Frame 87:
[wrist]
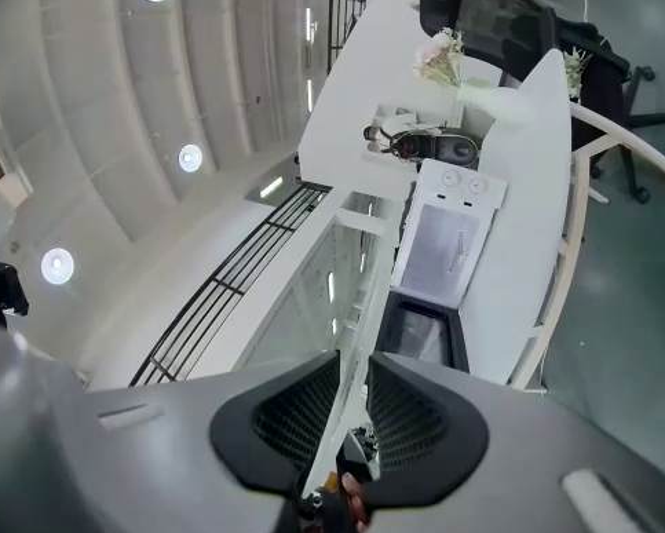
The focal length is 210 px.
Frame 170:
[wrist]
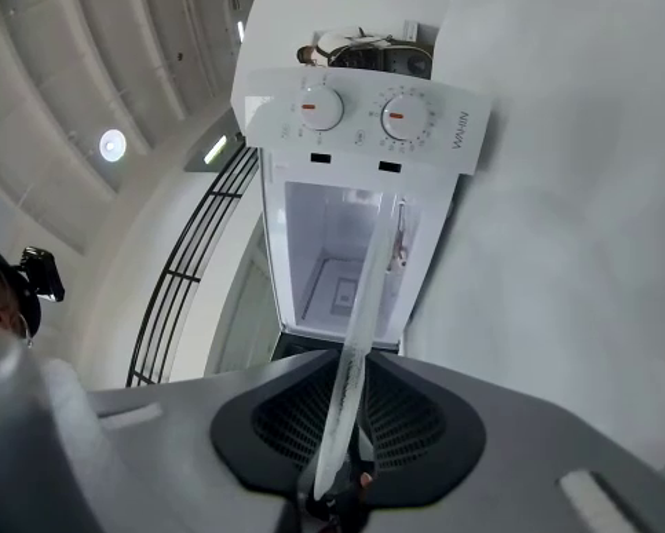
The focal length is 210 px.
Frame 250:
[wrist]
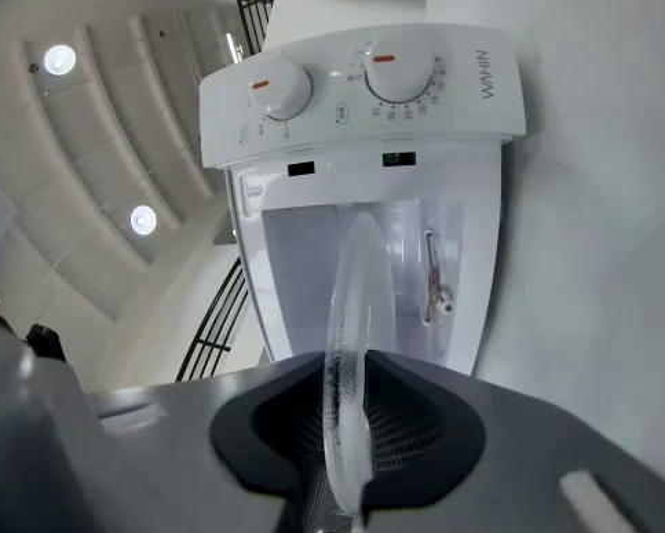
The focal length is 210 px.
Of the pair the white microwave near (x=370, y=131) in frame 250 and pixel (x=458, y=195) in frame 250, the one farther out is pixel (x=458, y=195) in frame 250.
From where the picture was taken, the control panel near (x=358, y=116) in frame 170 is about 0.5ft away.
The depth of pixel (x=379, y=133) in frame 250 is 0.4ft.
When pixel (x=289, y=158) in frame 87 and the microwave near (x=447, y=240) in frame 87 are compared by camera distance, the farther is pixel (x=289, y=158) in frame 87.
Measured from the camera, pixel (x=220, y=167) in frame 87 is 16.8ft away.
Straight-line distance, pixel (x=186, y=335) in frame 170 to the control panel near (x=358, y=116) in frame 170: 10.3ft.
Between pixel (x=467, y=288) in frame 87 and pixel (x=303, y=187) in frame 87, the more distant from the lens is pixel (x=303, y=187) in frame 87.
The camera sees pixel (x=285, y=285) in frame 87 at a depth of 10.5ft.
